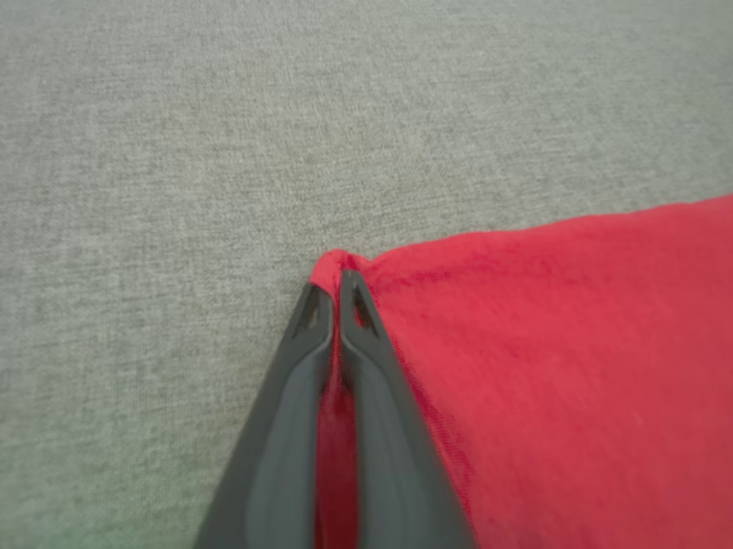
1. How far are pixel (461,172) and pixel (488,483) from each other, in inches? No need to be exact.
3 in
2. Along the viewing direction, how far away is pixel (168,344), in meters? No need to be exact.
0.08 m
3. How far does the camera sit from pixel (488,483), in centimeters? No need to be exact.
8 cm
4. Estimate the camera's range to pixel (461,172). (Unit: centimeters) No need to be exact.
11 cm
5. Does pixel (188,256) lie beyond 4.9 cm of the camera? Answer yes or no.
Yes
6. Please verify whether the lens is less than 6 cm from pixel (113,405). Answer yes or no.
No
